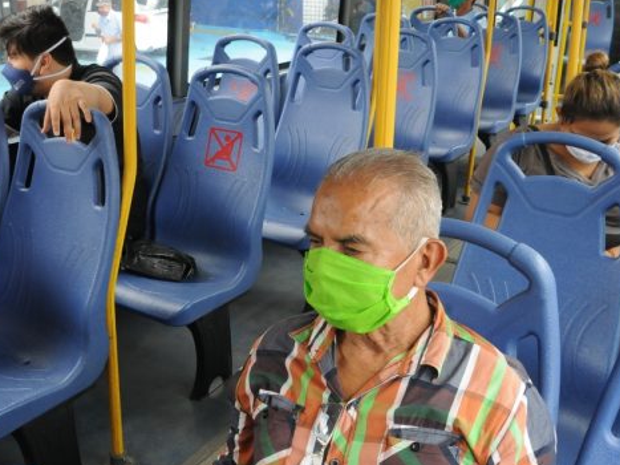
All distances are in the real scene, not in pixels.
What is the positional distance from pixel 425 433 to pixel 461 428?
0.19 feet

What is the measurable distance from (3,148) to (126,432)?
114 cm

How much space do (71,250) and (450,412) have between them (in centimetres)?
151

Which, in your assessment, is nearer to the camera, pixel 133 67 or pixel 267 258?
pixel 133 67

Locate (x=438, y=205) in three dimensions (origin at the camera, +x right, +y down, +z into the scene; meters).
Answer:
(0.23, -0.05, 1.40)

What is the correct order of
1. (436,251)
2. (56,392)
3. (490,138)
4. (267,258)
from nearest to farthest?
1. (436,251)
2. (56,392)
3. (267,258)
4. (490,138)

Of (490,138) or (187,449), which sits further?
(490,138)

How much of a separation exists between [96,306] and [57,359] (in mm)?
217

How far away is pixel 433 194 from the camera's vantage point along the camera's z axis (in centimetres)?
140

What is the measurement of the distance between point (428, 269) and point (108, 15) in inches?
143

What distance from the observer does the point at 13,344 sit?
8.10ft

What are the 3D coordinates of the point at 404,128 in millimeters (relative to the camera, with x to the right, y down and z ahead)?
(577, -640, 4764)

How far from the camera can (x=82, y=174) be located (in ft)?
7.85

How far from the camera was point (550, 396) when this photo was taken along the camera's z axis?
157 centimetres

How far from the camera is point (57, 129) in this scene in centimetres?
242

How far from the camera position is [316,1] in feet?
21.4

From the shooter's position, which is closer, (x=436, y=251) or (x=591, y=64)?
(x=436, y=251)

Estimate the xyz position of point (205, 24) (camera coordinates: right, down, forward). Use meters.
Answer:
(-0.71, -1.40, 5.14)

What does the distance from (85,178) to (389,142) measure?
94 centimetres

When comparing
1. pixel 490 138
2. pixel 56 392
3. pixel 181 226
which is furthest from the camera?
pixel 490 138

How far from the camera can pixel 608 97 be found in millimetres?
2606

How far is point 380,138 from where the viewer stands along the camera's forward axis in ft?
7.39

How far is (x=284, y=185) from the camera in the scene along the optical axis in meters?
4.14
